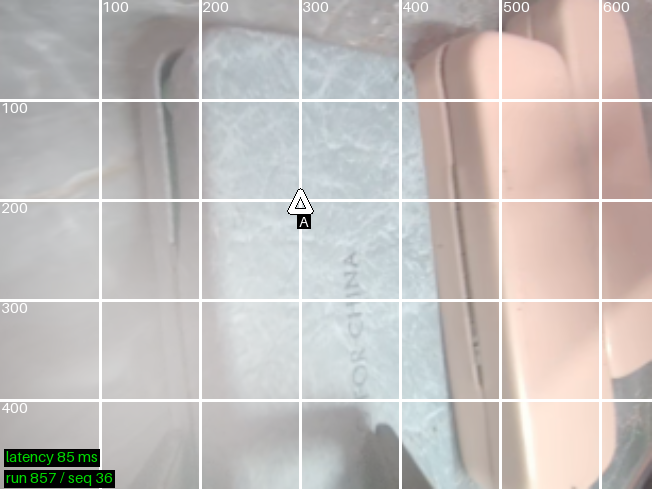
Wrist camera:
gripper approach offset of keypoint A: 0.021 metres.
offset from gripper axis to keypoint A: 0.005 metres to the right, 0.049 metres up.
